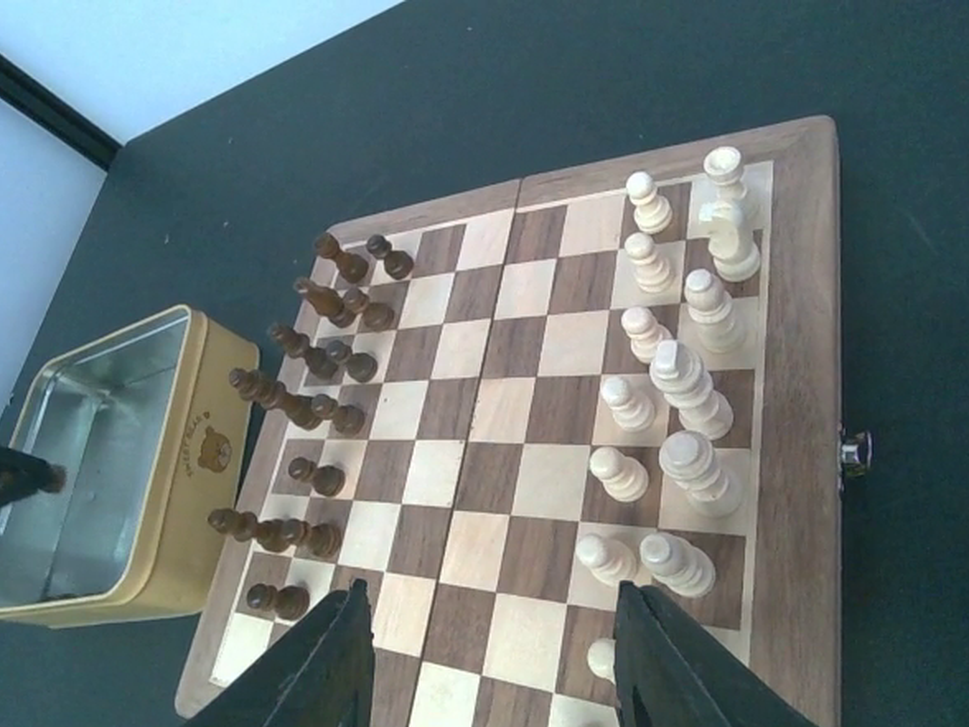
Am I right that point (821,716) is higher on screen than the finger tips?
No.
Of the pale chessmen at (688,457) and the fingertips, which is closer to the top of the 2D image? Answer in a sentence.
The pale chessmen at (688,457) is nearer the top of the 2D image than the fingertips.
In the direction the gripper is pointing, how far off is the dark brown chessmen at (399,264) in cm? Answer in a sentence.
Only counting the approach direction, the dark brown chessmen at (399,264) is forward of the fingertip plane by 27.0 centimetres.
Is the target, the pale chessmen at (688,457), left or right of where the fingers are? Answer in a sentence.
To reach the pale chessmen at (688,457), the hand has to go right.
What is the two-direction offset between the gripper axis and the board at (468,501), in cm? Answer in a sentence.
The alignment correction needed for the board at (468,501) in the tool frame is 0.8 centimetres left and 8.7 centimetres down.
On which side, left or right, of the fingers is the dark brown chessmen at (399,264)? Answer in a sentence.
With the gripper as reference, the dark brown chessmen at (399,264) sits to the left.
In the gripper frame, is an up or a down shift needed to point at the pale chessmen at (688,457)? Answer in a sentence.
To aim directly at the pale chessmen at (688,457), the end effector must shift, in its own frame, down.
